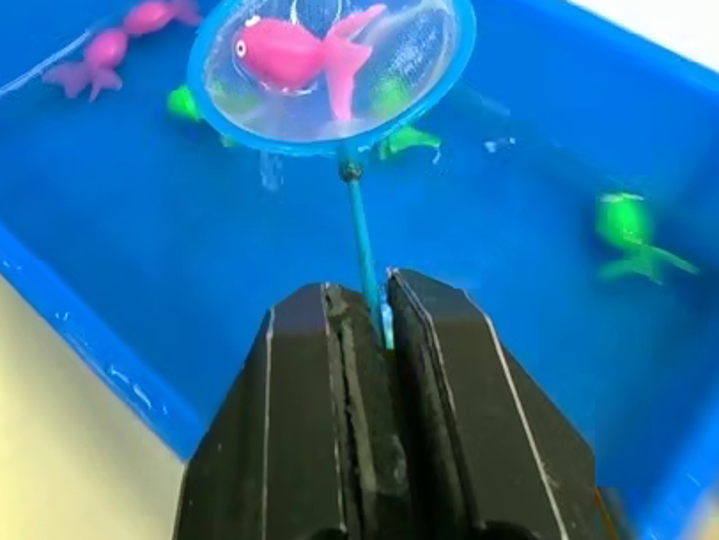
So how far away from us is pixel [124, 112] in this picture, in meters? 0.281 m
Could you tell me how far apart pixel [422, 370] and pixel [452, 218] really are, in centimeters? 18.6 cm
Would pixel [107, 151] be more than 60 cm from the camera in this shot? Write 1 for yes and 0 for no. 0
